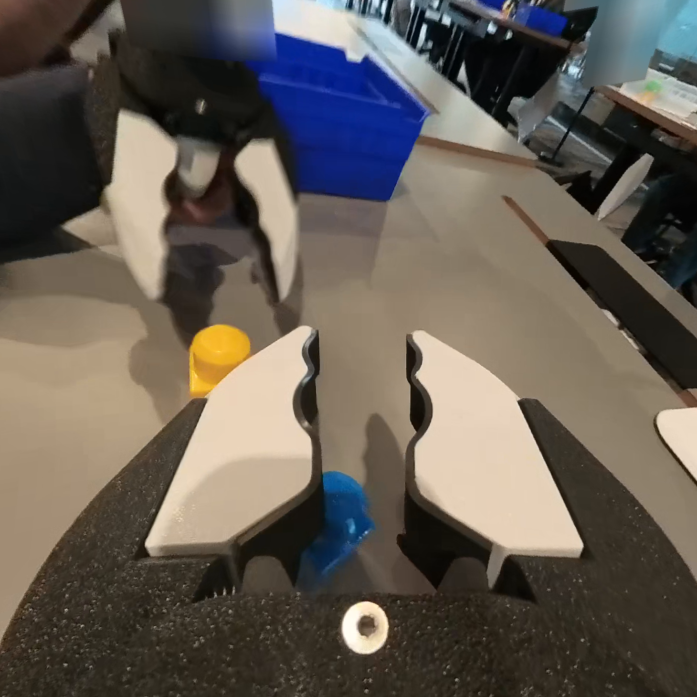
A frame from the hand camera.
Distance to pixel x=307, y=192 exceeds distance to pixel x=338, y=555 by how much (inches)? Leave out the unit.
=> 11.4
Tell me the distance from the viewpoint to pixel x=677, y=306. Give it in inches. Leave out the unit.
=> 18.5
Depth to pixel x=213, y=234, please. Give it in inches. Leave out the unit.
=> 13.8
